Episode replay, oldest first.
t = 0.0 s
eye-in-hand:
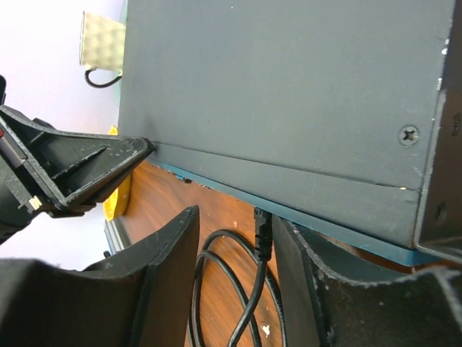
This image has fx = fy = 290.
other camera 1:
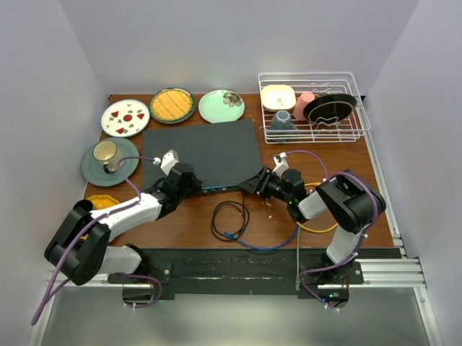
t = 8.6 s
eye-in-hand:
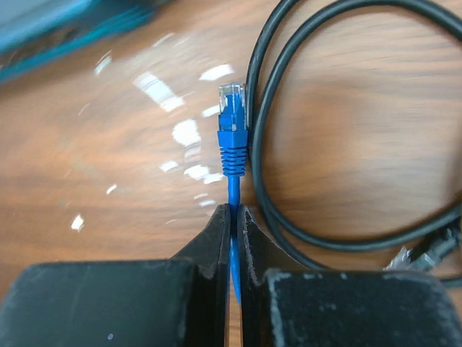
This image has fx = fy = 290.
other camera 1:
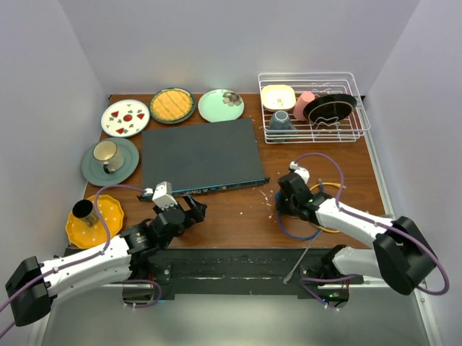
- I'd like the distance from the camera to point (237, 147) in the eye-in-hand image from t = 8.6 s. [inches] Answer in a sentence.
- The z-distance from the camera to point (237, 147) in the eye-in-hand image from t = 8.6 s is 5.4 in.
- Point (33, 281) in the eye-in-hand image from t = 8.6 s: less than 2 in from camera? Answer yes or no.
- yes
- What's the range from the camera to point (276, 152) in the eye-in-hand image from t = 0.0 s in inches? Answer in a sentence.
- Point (276, 152) in the eye-in-hand image from t = 0.0 s sits 4.9 in from the camera.
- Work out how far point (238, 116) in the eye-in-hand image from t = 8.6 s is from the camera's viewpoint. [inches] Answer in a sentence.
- Point (238, 116) in the eye-in-hand image from t = 8.6 s has a depth from the camera of 5.2 in.
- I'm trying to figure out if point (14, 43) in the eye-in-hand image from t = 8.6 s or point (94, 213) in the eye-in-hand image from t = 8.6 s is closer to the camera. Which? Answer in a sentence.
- Looking at point (14, 43) in the eye-in-hand image from t = 8.6 s and point (94, 213) in the eye-in-hand image from t = 8.6 s, the camera sits closer to point (14, 43) in the eye-in-hand image from t = 8.6 s.
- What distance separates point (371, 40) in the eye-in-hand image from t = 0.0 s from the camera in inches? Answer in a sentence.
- Seen from the camera, point (371, 40) in the eye-in-hand image from t = 0.0 s lies at a depth of 3.4 in.
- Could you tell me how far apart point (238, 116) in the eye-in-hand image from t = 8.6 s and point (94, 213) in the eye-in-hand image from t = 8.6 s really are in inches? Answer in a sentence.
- In the real scene, point (238, 116) in the eye-in-hand image from t = 8.6 s and point (94, 213) in the eye-in-hand image from t = 8.6 s are separated by 4.8 in, point to point.
